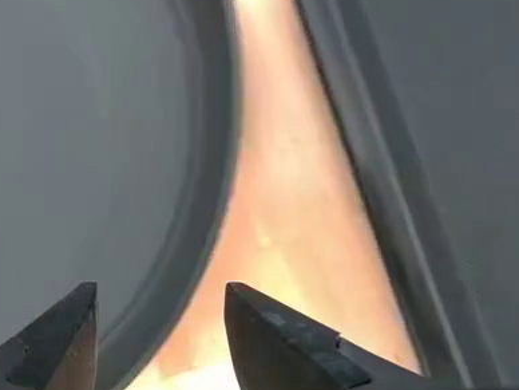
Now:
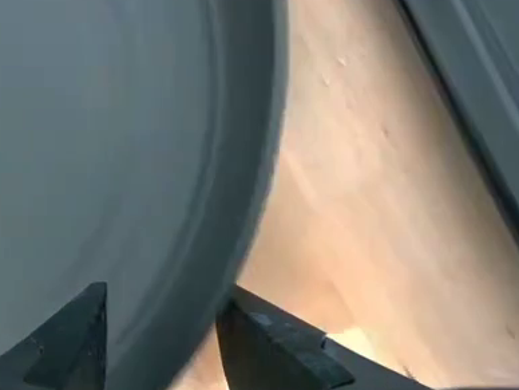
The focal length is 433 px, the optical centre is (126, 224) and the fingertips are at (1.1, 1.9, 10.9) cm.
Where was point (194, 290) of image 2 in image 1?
[166, 297]
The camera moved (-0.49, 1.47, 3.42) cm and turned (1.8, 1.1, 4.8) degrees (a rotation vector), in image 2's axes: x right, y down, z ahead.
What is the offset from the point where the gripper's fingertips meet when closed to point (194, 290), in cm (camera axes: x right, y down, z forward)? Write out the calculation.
Same point in image 1: (166, 297)
Lens distortion: small
With the camera's turn undone = (166, 297) rotated by (-1.8, -1.1, -4.8) degrees = (164, 308)
Disparity in x = 164 − 194 = -30 px
Pixels from centre = 164 − 126 = 38 px
Depth = (focal length × move right − pixels from centre × move ahead) ÷ disparity = (433 × (-0.49) − 38 × 3.42) ÷ (-30) = (-212.17 − 129.96) ÷ (-30) = -342.13 ÷ (-30) = 11.4 cm
Right of the camera = (x − centre x) × depth ÷ focal length = (194 − 126) × 11.4 ÷ 433 = 1.8 cm
Down from the camera = (y − centre y) × depth ÷ focal length = (290 − 224) × 11.4 ÷ 433 = 1.7 cm
Offset = (right, down, depth) − fingertips = (1.8, 1.7, 11.4) − (1.1, 1.9, 10.9) = (0.7, -0.2, 0.5) cm
Between the fingers? yes
